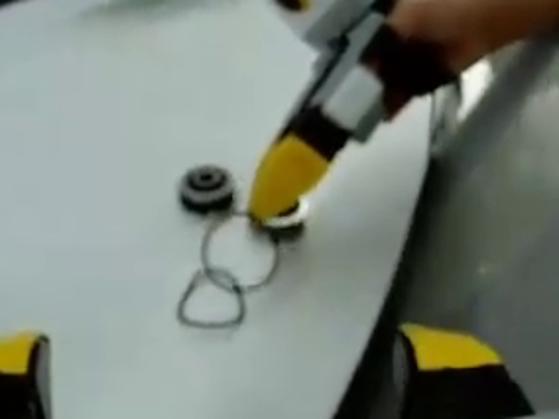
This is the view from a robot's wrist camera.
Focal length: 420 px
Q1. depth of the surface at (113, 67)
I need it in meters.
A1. 0.522 m.

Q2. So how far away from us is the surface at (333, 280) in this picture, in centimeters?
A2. 26.3 cm.

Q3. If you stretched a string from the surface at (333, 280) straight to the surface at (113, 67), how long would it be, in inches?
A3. 17.3 in.

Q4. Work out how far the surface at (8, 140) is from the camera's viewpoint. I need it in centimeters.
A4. 36.9 cm.

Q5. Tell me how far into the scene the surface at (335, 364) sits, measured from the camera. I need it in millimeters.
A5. 218 mm.

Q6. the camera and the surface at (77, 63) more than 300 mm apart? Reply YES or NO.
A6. YES.

